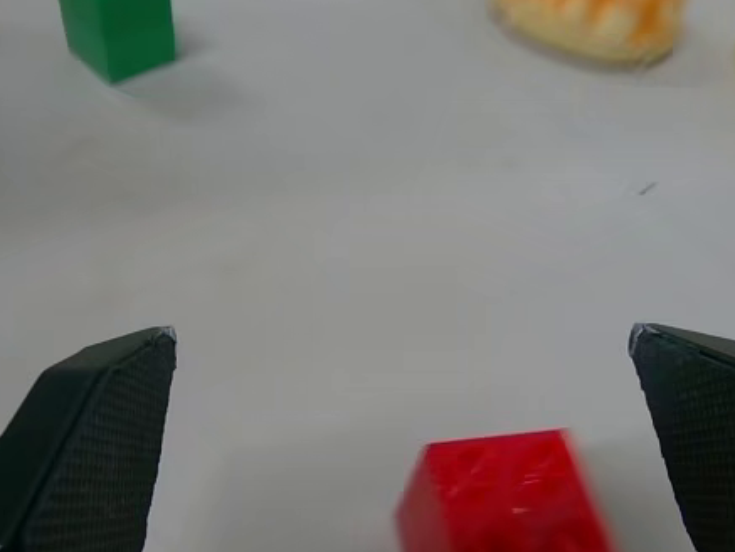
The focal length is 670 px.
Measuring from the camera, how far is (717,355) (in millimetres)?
83

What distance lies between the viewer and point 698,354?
86 mm

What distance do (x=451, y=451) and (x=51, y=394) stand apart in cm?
7.6

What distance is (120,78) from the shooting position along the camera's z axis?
0.808 feet

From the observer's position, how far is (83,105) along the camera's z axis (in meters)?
0.23

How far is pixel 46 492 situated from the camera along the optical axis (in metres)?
0.06

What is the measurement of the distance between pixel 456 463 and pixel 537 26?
0.829 feet

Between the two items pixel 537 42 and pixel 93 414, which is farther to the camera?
pixel 537 42

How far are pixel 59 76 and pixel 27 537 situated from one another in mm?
228

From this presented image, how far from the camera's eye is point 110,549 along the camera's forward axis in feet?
0.23

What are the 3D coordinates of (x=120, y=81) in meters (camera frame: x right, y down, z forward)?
(-0.093, -0.073, 0.247)

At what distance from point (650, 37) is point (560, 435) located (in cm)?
25.8

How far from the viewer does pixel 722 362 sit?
81 millimetres

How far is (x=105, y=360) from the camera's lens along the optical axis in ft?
0.25

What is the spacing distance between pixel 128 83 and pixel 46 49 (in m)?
0.04

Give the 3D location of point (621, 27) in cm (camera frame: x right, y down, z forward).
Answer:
(11.7, -11.5, 31.1)

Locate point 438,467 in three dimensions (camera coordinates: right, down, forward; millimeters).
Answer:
(13, 35, 122)

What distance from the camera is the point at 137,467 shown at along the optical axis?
0.08 metres
